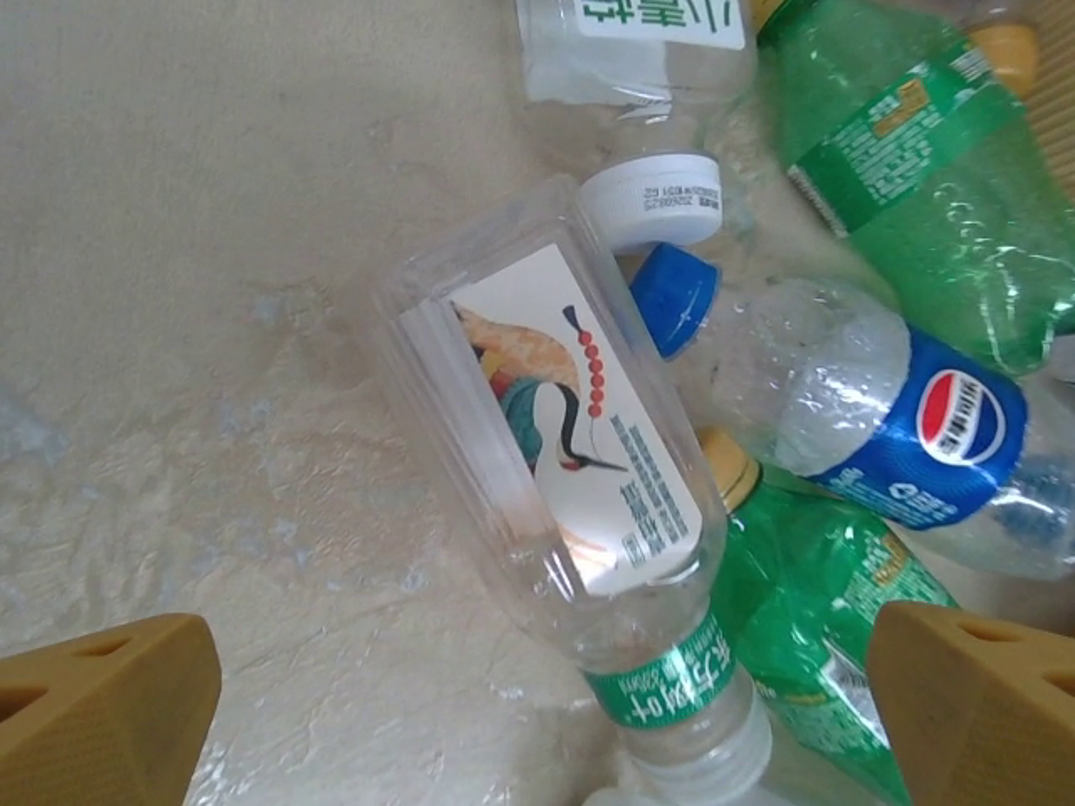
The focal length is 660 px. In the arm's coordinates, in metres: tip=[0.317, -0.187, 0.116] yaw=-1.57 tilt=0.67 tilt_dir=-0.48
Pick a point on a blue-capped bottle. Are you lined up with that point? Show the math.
Blue-capped bottle: pixel (842, 395)
Going straight down, the gripper lands at: (415, 562)
Offset right in the image: about 0.106 m
Offset up in the image: about 0.047 m
Image right, in the arm's axes = (cos(yaw), sin(yaw)) = (cos(-1.57), sin(-1.57)) = (0.001, -1.000)
Image up, in the arm's axes = (-sin(yaw), cos(yaw)) = (1.000, 0.001)
Move = offset right * image right + offset up * image up = 0.106 * (0.001, -1.000) + 0.047 * (1.000, 0.001) = (0.047, -0.106) m
New position = tip + move = (0.317, -0.187) + (0.047, -0.106) = (0.364, -0.293) m
Length of the move = sqrt(0.047^2 + (-0.106)^2) = 0.116 m
Lined up (within 0.02 m)? 0.116 >= 0.02, so no
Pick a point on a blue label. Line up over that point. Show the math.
Blue label: pixel (946, 445)
Going straight down, the gripper lands at: (415, 562)
Offset right in the image: about 0.133 m
Offset up in the image: about 0.033 m
Image right, in the arm's axes = (cos(yaw), sin(yaw)) = (cos(-1.57), sin(-1.57)) = (0.001, -1.000)
Image up, in the arm's axes = (-sin(yaw), cos(yaw)) = (1.000, 0.001)
Move = offset right * image right + offset up * image up = 0.133 * (0.001, -1.000) + 0.033 * (1.000, 0.001) = (0.033, -0.133) m
New position = tip + move = (0.317, -0.187) + (0.033, -0.133) = (0.350, -0.320) m
Length of the move = sqrt(0.033^2 + (-0.133)^2) = 0.137 m
Already lined up (within 0.02 m)? 0.137 >= 0.02, so no
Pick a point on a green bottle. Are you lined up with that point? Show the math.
Green bottle: pixel (904, 141)
Going straight down, the gripper lands at: (415, 562)
Offset right in the image: about 0.136 m
Offset up in the image: about 0.126 m
Image right, in the arm's axes = (cos(yaw), sin(yaw)) = (cos(-1.57), sin(-1.57)) = (0.001, -1.000)
Image up, in the arm's axes = (-sin(yaw), cos(yaw)) = (1.000, 0.001)
Move = offset right * image right + offset up * image up = 0.136 * (0.001, -1.000) + 0.126 * (1.000, 0.001) = (0.126, -0.136) m
New position = tip + move = (0.317, -0.187) + (0.126, -0.136) = (0.443, -0.323) m
Length of the move = sqrt(0.126^2 + (-0.136)^2) = 0.185 m
Lined up (within 0.02 m)? 0.185 >= 0.02, so no
